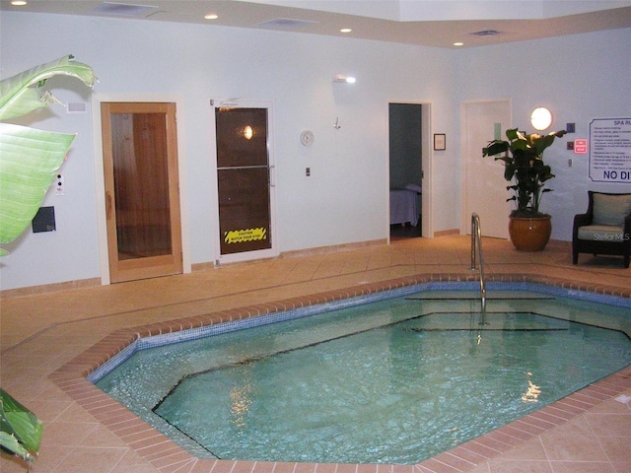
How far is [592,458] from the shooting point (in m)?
3.31

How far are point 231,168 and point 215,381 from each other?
3.81 m

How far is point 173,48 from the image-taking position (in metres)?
7.64

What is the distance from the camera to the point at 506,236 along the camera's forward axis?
10.3 meters

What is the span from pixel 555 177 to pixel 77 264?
644cm

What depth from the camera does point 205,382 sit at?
199 inches

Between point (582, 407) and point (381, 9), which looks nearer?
point (582, 407)

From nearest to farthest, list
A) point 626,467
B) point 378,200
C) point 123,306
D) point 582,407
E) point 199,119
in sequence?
point 626,467 → point 582,407 → point 123,306 → point 199,119 → point 378,200

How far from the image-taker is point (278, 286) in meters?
7.35

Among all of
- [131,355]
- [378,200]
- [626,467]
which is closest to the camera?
[626,467]

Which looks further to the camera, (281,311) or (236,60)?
(236,60)

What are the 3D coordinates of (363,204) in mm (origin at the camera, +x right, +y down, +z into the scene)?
(690, -462, 9688)

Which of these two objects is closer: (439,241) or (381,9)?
(381,9)

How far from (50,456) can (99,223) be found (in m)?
4.23

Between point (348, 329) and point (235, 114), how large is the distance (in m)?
3.33

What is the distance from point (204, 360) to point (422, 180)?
5.95 meters

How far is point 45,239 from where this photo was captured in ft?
23.1

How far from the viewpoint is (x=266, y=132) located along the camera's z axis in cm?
858

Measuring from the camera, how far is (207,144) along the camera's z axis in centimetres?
805

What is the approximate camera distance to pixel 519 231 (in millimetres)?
9016

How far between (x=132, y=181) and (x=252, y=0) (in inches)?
98.2

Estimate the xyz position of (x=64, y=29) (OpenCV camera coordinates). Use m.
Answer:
(-2.58, -2.14, 6.91)

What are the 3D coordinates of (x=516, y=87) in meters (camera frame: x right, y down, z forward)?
(2.91, -2.16, 9.73)
